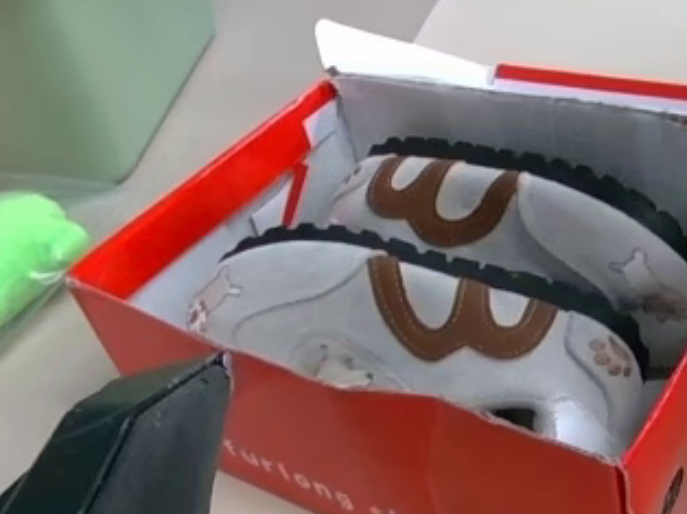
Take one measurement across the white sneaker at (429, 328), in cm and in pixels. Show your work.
Physical span: about 14.5 cm
Endpoints: (217, 272), (642, 385)
Span in pixels = sqrt((642 - 217)^2 + (385 - 272)^2) = 440 px
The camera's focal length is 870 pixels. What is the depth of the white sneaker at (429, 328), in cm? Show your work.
Distance from the camera = focal length * physical span / span in pixels = 870 * 14.5 / 440 = 28.7 cm
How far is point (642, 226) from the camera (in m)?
0.28
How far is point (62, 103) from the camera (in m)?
0.46
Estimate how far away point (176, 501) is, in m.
0.08
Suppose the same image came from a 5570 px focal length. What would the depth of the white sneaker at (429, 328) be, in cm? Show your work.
Distance from the camera = focal length * physical span / span in pixels = 5570 * 14.5 / 440 = 183.6 cm
